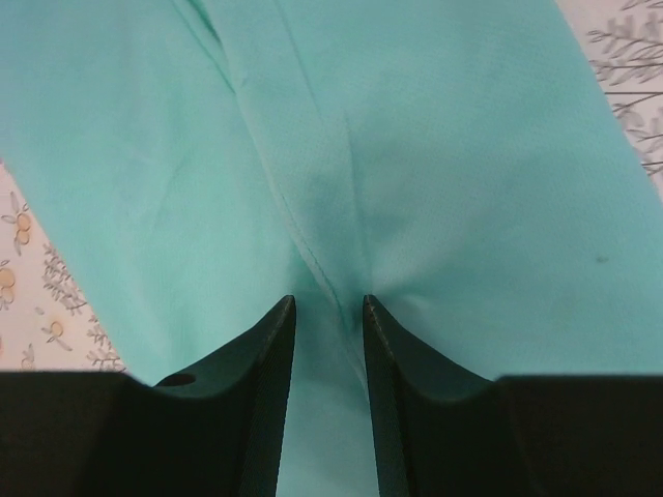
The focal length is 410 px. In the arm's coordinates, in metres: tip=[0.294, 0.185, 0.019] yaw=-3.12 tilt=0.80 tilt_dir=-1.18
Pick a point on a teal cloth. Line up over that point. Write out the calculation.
Teal cloth: at (220, 157)
Going straight down, the gripper lands at: (330, 303)
Gap right in the image ≈ -0.047 m
Gap up in the image ≈ 0.055 m
Image right, in the arm's axes = (cos(yaw), sin(yaw)) = (cos(-3.12), sin(-3.12)) = (-1.000, -0.022)
Image up, in the arm's axes = (-sin(yaw), cos(yaw)) = (0.022, -1.000)
Move = gap right × image right + gap up × image up = -0.047 × (-1.000, -0.022) + 0.055 × (0.022, -1.000) = (0.048, -0.054) m
Target = tip + move = (0.294, 0.185) + (0.048, -0.054) = (0.342, 0.131) m
Distance to move = √(0.048² + (-0.054)²) = 0.072 m
Lined up before moving (within 0.02 m)? 0.072 ≥ 0.02, so no
